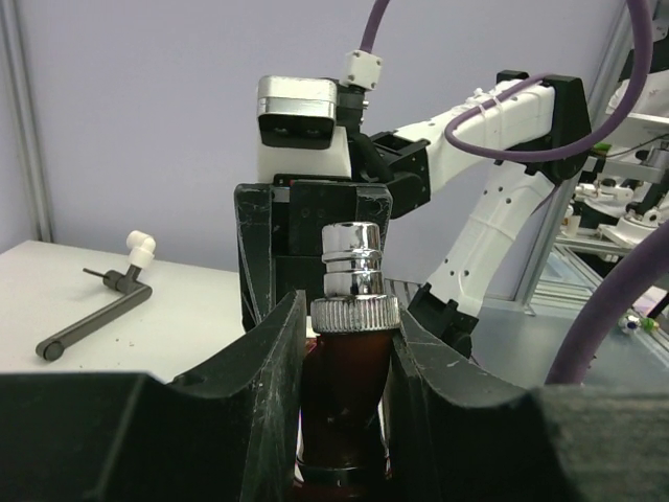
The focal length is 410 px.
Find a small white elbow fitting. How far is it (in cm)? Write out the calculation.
Position in the image: (140, 243)
Edge pixels: (141, 231), (141, 268)
Apparent size = 268 - 231 = 37 px
Physical size ~ 6.4 cm
Distance from the camera = focal length * physical size / apparent size = 410 * 6.4 / 37 = 70.9 cm
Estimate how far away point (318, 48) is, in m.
0.695
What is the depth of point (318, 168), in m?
0.250
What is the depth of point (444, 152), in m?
0.380
